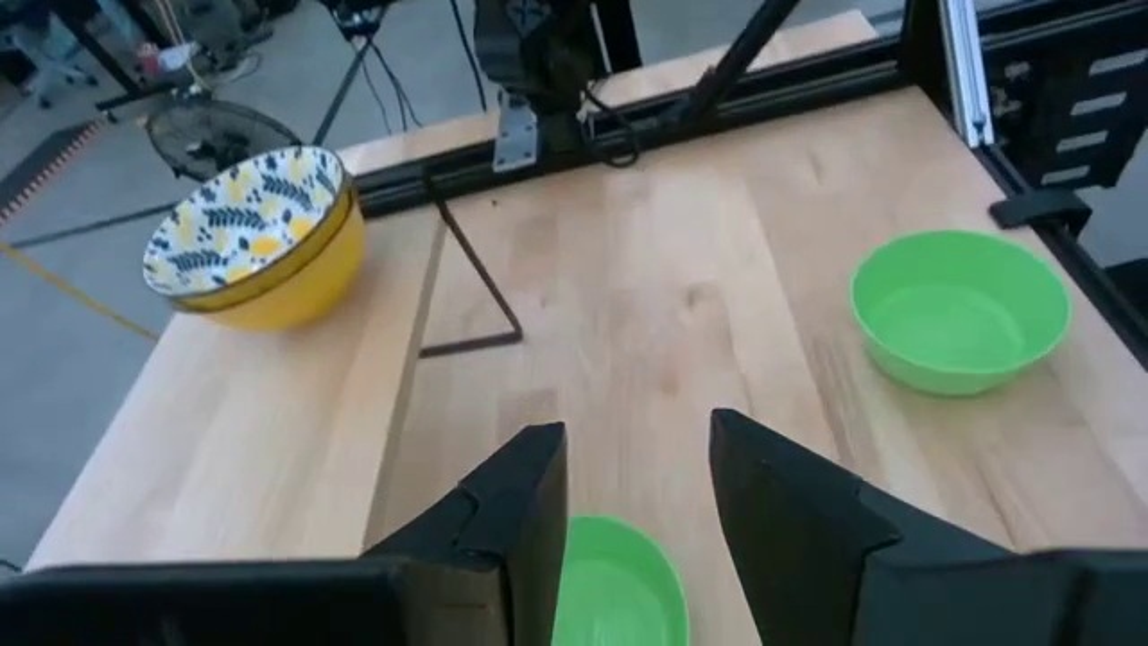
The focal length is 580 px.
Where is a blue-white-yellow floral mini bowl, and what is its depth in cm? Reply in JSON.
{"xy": [241, 243], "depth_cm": 35.9}
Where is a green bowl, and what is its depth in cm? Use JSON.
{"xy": [962, 311], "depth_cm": 39.4}
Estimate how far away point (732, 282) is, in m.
0.471
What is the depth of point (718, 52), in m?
0.687
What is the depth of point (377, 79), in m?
2.937
